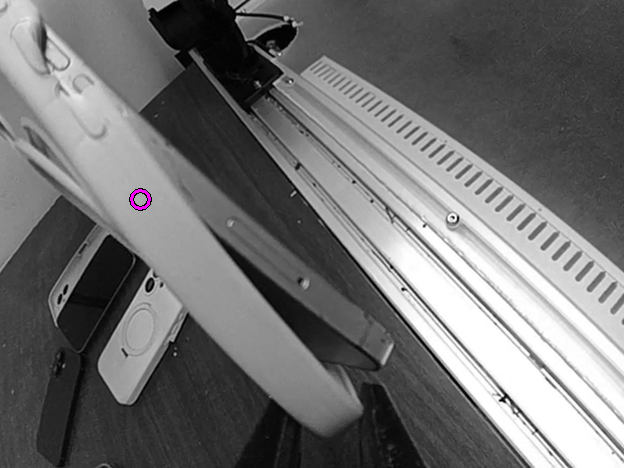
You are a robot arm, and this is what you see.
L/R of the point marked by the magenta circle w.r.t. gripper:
left
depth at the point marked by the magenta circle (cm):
6
